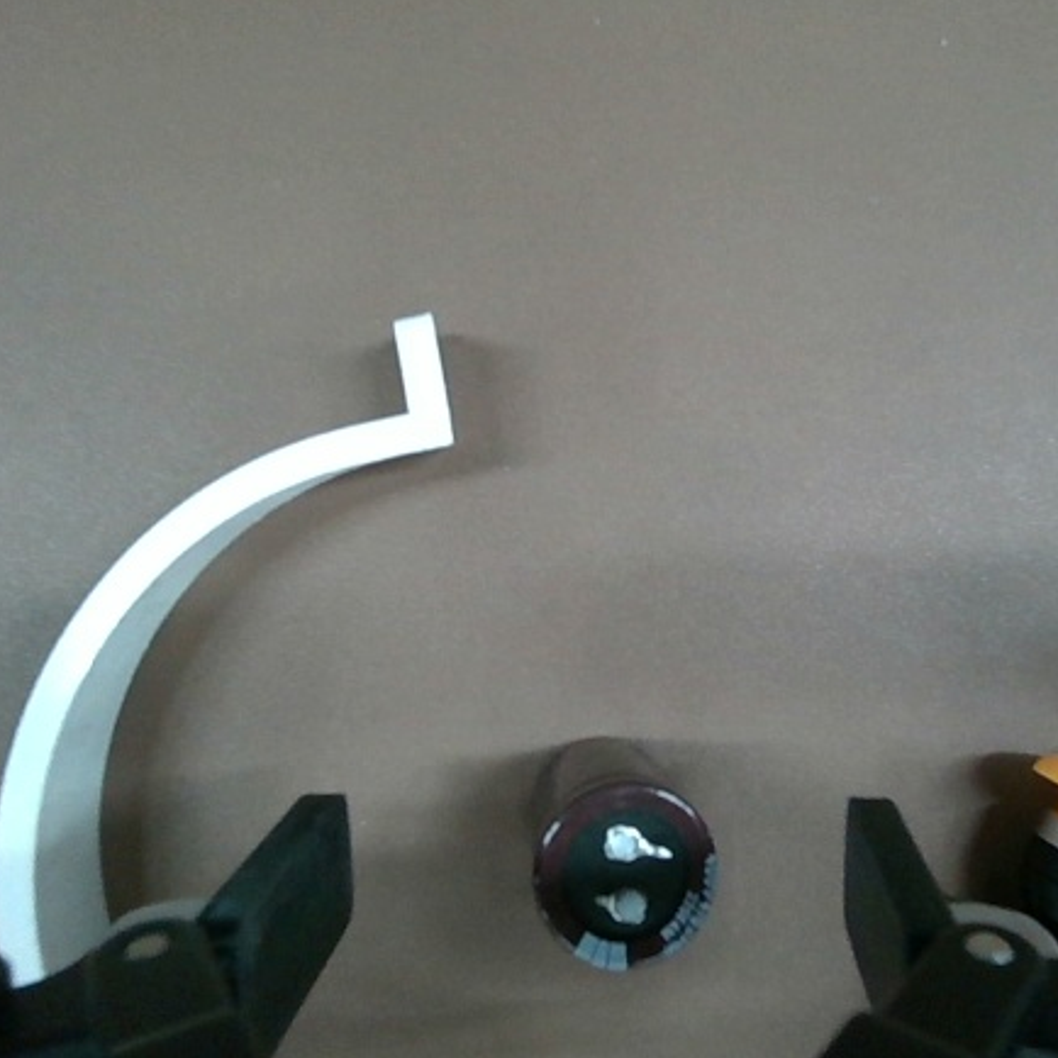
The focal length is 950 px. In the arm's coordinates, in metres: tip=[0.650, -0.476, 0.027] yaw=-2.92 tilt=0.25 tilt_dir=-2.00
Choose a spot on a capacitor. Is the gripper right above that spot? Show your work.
Capacitor: at (625, 881)
Going straight down, the gripper lands at: (596, 860)
Offset right in the picture ≈ 0.002 m
Offset up in the picture ≈ 0.001 m
Picture right, in the arm's axes = (cos(yaw), sin(yaw)) = (cos(-2.92), sin(-2.92)) = (-0.976, -0.220)
Picture up, in the arm's axes = (-sin(yaw), cos(yaw)) = (0.220, -0.976)
Move = offset right · picture right + offset up · picture up = 0.002 · (-0.976, -0.220) + 0.001 · (0.220, -0.976) = (-0.002, -0.001) m
Goal = tip + move = (0.650, -0.476) + (-0.002, -0.001) = (0.648, -0.477) m
Length of the move = √((-0.002)² + (-0.001)²) = 0.002 m
Lined up (within 0.02 m)? 0.002 < 0.02, so yes
